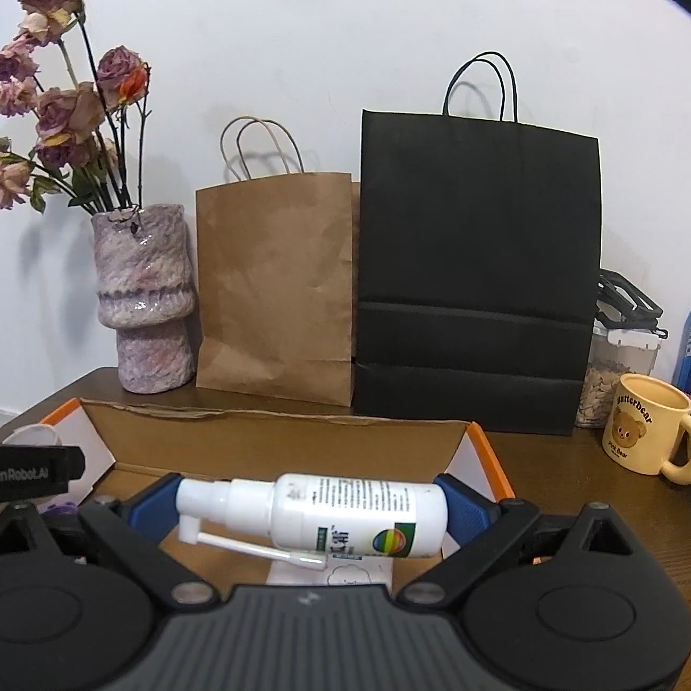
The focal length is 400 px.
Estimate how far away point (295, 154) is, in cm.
45.3
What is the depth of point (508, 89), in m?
0.35
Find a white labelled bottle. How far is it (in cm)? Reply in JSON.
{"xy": [354, 516], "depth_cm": 11.9}
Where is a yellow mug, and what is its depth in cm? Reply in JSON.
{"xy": [649, 418], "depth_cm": 28.2}
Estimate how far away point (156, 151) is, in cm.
48.6
